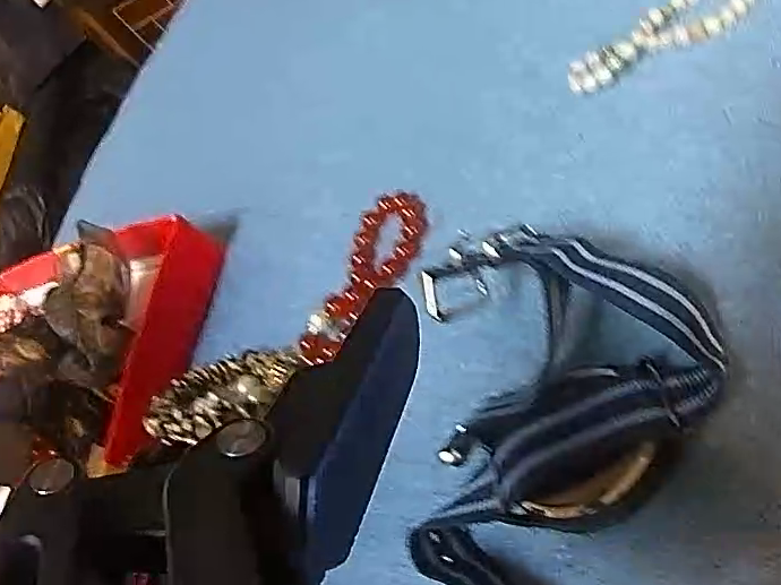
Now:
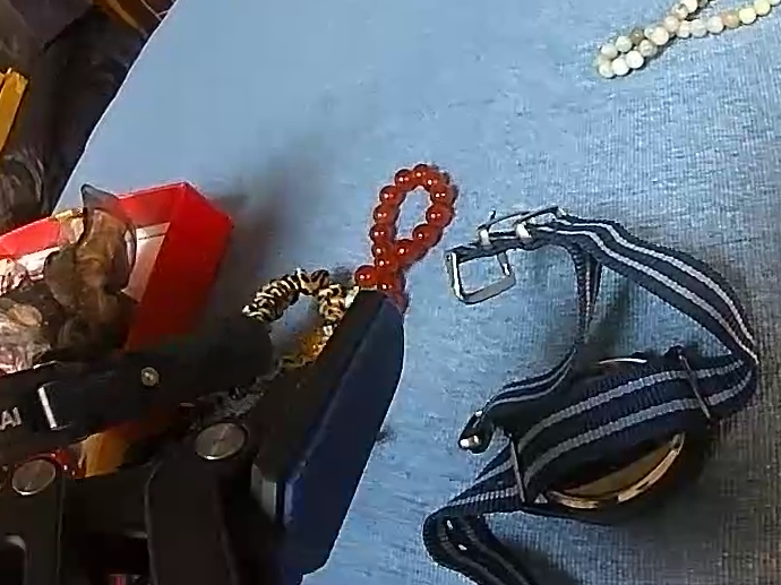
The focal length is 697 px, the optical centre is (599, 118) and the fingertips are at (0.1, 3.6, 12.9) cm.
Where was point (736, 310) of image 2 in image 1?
[702, 320]
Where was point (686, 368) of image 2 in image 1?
[655, 377]
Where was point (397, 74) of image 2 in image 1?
[376, 103]
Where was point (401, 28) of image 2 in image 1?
[379, 56]
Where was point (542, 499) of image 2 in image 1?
[520, 510]
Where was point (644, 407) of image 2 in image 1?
[616, 417]
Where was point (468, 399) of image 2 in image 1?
[447, 414]
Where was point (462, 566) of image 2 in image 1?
[447, 577]
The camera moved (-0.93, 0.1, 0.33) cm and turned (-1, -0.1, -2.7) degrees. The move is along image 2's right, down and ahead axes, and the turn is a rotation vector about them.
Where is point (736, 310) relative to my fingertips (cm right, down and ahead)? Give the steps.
Same point in image 1: (702, 320)
Lens distortion: small
Corrected for the turn = (702, 320) rotated by (1, 0.1, 2.7) degrees = (693, 312)
Disparity in x = 693 - 736 = -43 px
Pixels from centre = 693 - 599 = 94 px
Depth = (focal length * move right - pixels from centre * move ahead) / disparity = (697 * (-0.93) - 94 * 0.33) / (-43) = (-648.21 - 31.02) / (-43) = -679.23 / (-43) = 15.8 cm
Right of the camera ≈ 3.2 cm
Down from the camera ≈ 4.5 cm
Offset = (right, down, depth) - fingertips = (3.2, 4.5, 15.8) - (0.1, 3.6, 12.9) = (3.1, 0.9, 2.9) cm
Would closing now pinch that exact spot? no
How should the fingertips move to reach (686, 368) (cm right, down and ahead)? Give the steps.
Same point in image 1: (655, 377)
Lens distortion: too large to triangulate
Depth ≈ 14.6 cm
Right of the camera ≈ 1.9 cm
Down from the camera ≈ 5.5 cm
Offset = (right, down, depth) - fingertips = (1.9, 5.5, 14.6) - (0.1, 3.6, 12.9) = (1.8, 1.9, 1.7) cm
Would closing now pinch that exact spot? no
